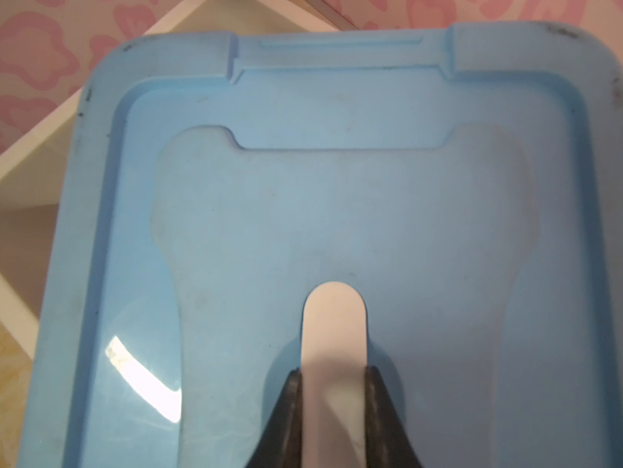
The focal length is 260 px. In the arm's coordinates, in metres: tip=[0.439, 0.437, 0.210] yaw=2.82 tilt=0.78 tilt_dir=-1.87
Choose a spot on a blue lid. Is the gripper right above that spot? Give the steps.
Blue lid: at (343, 194)
Where the gripper would land: (327, 384)
Error right in the picture ≈ 0.007 m
Error up in the picture ≈ 0.067 m
Picture right, in the arm's axes = (cos(yaw), sin(yaw)) = (cos(2.82), sin(2.82)) = (-0.949, 0.316)
Picture up, in the arm's axes = (-sin(yaw), cos(yaw)) = (-0.316, -0.949)
Move = error right × picture right + error up × picture up = 0.007 × (-0.949, 0.316) + 0.067 × (-0.316, -0.949) = (-0.028, -0.061) m
New position = tip + move = (0.439, 0.437) + (-0.028, -0.061) = (0.411, 0.376) m
Distance to move = √((-0.028)² + (-0.061)²) = 0.067 m
Lined up (within 0.02 m)? 0.067 ≥ 0.02, so no
